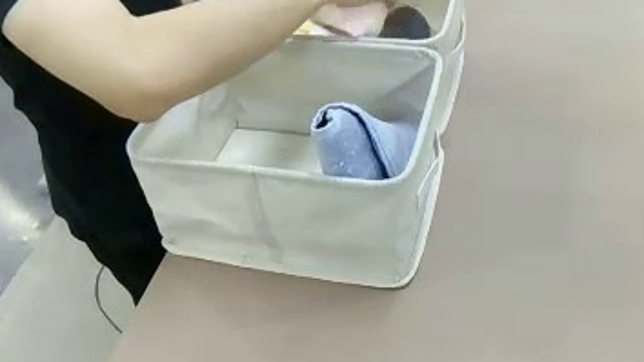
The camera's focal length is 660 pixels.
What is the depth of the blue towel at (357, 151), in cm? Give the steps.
True size ≈ 5.8 cm
Edges: (349, 178), (369, 115)
Size in the image = √((369 - 349)² + (178 - 115)²) = 66 px
Distance = focal length · true size / size in the image = 660 · 5.8 / 66 = 58.0 cm
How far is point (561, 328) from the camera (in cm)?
59.3
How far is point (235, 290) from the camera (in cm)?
66.4
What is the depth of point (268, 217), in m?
0.611
